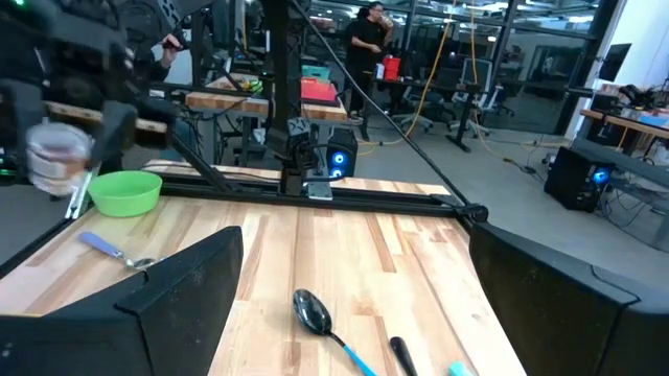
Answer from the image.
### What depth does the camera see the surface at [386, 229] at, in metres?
About 0.675 metres.

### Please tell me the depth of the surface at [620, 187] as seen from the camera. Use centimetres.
About 302.0 centimetres.

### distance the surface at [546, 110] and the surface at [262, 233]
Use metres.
About 5.549 metres.

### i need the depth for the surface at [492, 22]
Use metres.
About 4.453 metres.

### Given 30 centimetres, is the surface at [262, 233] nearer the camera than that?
Nope.

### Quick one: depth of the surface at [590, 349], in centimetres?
About 7.0 centimetres.

